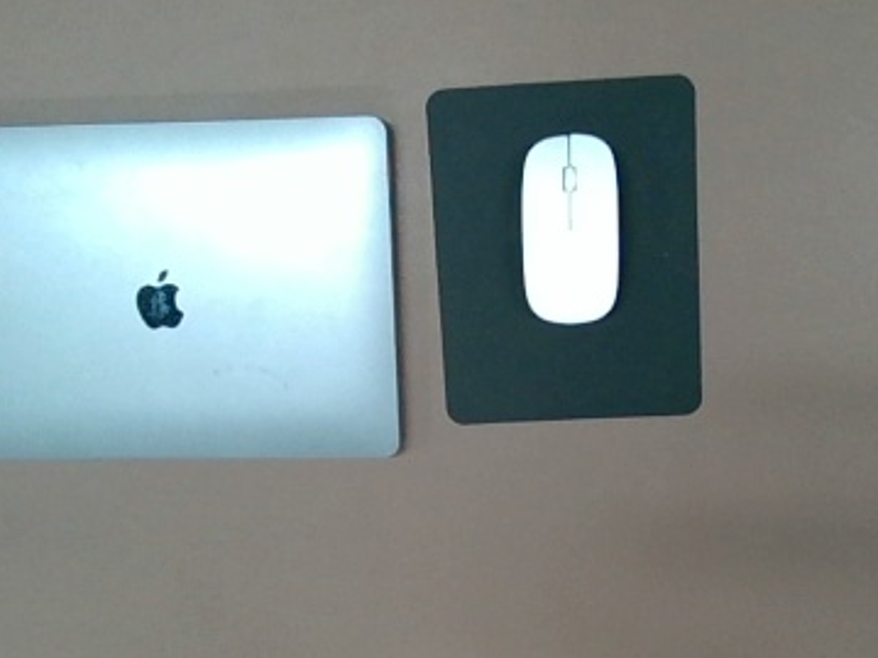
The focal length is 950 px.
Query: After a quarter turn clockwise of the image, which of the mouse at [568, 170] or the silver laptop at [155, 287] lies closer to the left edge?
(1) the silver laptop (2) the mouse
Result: 1
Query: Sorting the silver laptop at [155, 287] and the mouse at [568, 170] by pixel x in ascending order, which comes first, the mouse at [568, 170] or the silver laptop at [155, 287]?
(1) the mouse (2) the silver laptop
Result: 2
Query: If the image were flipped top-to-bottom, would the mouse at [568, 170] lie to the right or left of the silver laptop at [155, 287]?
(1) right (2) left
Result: 1
